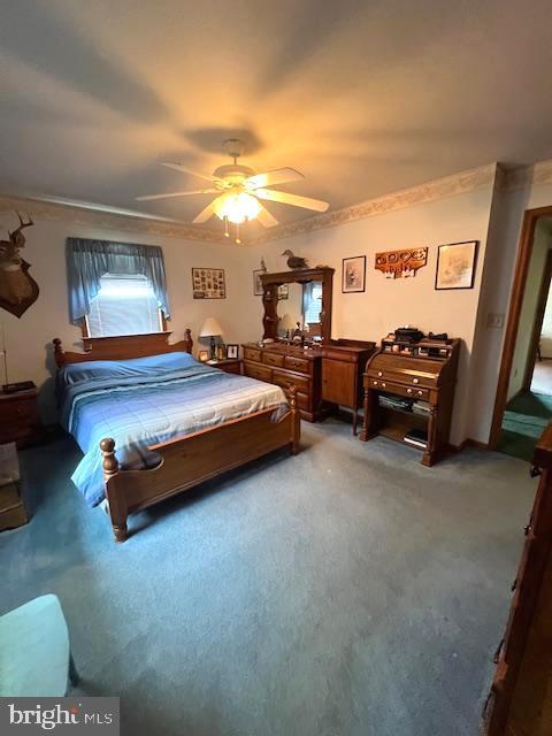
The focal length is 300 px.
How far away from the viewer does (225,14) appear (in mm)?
1128

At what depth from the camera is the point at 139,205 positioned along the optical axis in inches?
131

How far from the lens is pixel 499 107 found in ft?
5.54

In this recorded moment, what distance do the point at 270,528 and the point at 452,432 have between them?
6.86ft

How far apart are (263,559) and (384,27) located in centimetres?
257

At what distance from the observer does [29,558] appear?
1790mm

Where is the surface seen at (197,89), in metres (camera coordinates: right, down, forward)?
(-0.39, -1.39, 1.52)

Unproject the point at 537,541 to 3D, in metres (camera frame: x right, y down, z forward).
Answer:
(0.66, 0.44, 0.77)

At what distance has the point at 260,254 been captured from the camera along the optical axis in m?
4.67

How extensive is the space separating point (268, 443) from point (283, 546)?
38.3 inches

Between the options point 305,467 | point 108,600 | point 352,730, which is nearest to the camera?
point 352,730

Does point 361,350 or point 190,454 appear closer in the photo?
point 190,454

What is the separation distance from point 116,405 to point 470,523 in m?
2.78

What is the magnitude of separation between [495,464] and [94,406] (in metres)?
3.55

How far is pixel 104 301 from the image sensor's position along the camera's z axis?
3707mm

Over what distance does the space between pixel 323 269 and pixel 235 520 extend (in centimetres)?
289

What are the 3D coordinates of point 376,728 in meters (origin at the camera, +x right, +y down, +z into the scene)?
(0.36, 1.28, 1.08)

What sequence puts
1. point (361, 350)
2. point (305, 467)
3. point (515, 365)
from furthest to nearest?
point (515, 365) > point (361, 350) > point (305, 467)

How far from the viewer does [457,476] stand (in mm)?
2590

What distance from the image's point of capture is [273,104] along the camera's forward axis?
1639 mm

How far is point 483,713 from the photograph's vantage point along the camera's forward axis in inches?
43.5

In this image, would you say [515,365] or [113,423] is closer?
[113,423]
